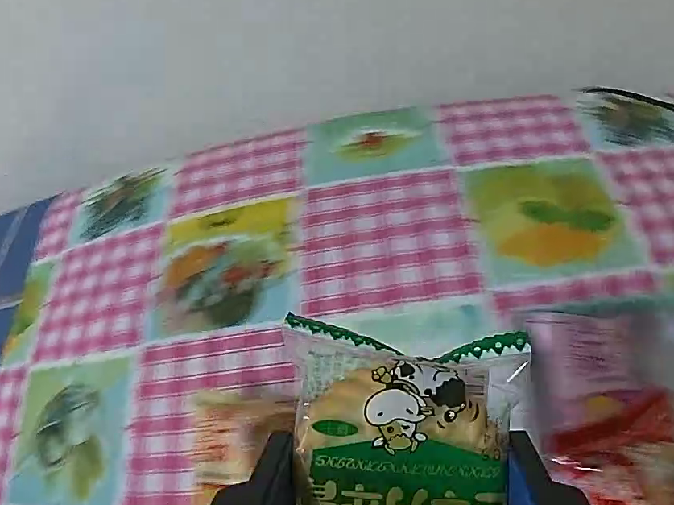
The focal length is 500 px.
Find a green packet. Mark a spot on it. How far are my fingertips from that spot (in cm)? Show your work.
Where the fingertips would meet: pixel (394, 446), depth: about 13.1 cm
Green packet: pixel (399, 440), depth: about 10.0 cm
Forward = object depth - fingertip depth = 10.0 - 13.1 = -3.1 cm
Right of the fingertips: about 0.1 cm
Down from the fingertips: about -0.9 cm
Total distance = sqrt(forward^2 + right^2 + down^2) = sqrt((-3.1)^2 + 0.1^2 + (-0.9)^2) = 3.2 cm
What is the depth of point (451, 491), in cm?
9.8
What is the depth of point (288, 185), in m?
0.384
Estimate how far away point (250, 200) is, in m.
0.381
